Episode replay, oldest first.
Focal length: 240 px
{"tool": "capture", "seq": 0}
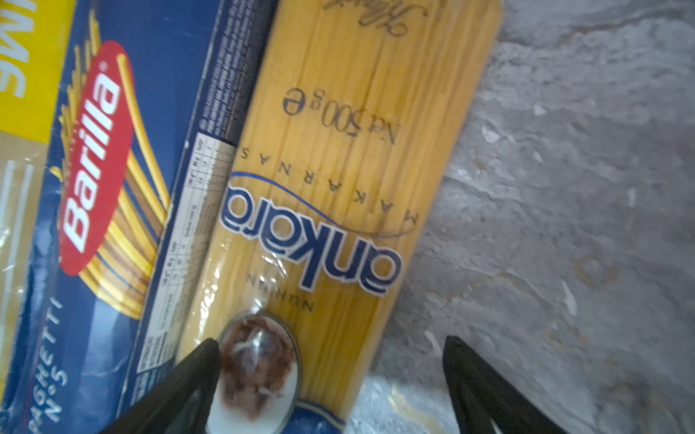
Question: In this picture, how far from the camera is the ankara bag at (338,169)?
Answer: Roughly 8.9 centimeters

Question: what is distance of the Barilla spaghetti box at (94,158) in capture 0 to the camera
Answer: Roughly 8.9 centimeters

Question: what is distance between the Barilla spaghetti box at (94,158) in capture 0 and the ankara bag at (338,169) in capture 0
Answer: Roughly 9.0 centimeters

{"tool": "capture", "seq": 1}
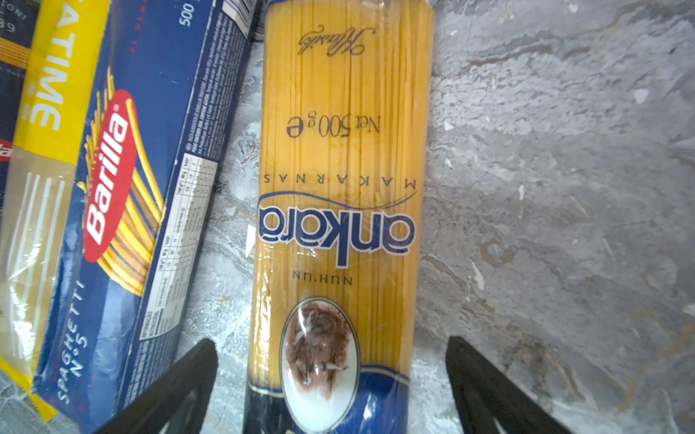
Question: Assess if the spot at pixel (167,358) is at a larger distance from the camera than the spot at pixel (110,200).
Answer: Yes

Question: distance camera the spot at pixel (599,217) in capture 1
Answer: Roughly 10.7 centimeters

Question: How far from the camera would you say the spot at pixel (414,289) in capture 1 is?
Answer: Roughly 10.3 centimeters

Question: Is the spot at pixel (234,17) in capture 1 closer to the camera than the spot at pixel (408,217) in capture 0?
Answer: No

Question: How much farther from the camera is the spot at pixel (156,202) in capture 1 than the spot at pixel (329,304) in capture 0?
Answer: 2.9 centimeters

